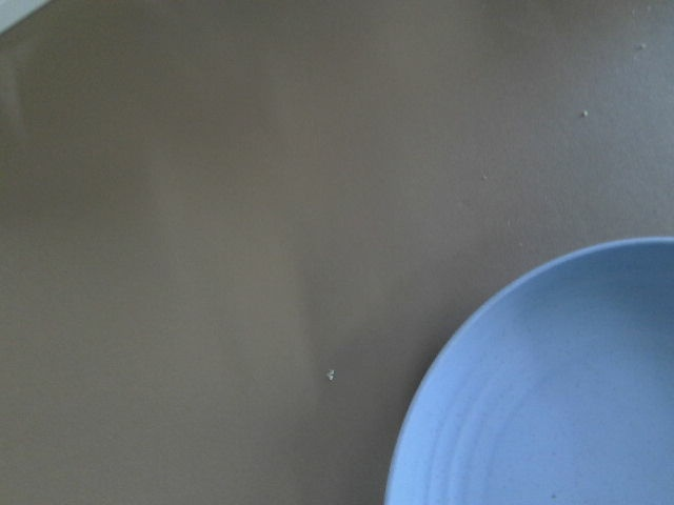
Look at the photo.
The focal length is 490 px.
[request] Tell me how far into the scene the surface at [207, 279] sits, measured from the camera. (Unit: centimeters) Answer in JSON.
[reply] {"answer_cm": 21.4}
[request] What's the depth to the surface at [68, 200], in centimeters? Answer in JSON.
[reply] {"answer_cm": 21.7}
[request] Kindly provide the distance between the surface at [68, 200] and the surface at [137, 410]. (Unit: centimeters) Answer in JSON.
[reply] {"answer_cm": 9.7}
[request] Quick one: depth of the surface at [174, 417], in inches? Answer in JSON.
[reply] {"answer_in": 8.1}
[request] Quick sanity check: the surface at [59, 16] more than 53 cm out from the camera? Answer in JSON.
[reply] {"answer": false}
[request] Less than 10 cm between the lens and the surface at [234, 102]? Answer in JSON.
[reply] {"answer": false}
